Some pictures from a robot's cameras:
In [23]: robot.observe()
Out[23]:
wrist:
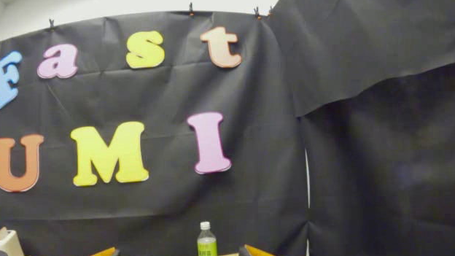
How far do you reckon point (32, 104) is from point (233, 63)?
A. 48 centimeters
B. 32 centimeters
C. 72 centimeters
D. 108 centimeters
D. 108 centimeters
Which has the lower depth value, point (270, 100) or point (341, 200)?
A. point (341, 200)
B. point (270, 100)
A. point (341, 200)
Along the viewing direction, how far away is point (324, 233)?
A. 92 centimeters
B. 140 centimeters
A. 92 centimeters
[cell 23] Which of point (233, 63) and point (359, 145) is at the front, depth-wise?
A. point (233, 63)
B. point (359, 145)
B. point (359, 145)
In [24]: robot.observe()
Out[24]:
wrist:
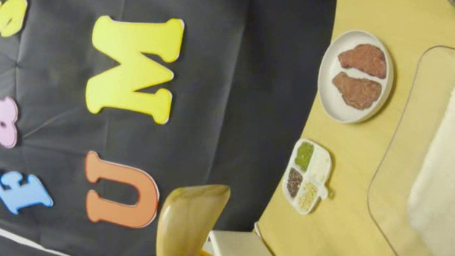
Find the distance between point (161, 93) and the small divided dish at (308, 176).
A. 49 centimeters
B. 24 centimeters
A. 49 centimeters
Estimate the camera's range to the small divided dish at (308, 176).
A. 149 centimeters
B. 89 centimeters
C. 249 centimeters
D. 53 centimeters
D. 53 centimeters
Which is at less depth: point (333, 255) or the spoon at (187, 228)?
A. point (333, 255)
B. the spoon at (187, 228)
B. the spoon at (187, 228)
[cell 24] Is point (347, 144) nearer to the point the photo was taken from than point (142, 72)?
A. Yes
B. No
A. Yes
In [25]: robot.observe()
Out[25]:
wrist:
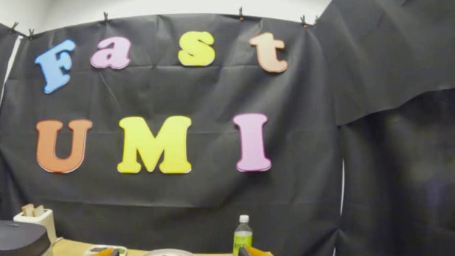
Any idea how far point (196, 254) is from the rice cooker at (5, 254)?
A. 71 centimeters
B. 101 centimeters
A. 71 centimeters
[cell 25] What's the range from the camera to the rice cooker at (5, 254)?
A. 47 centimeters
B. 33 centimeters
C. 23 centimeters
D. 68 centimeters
C. 23 centimeters
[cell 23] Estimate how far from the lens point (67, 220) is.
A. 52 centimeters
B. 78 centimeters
B. 78 centimeters
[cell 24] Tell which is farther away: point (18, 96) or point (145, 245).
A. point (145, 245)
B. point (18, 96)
A. point (145, 245)
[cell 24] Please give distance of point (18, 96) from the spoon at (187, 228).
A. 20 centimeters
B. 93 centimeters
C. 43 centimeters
B. 93 centimeters
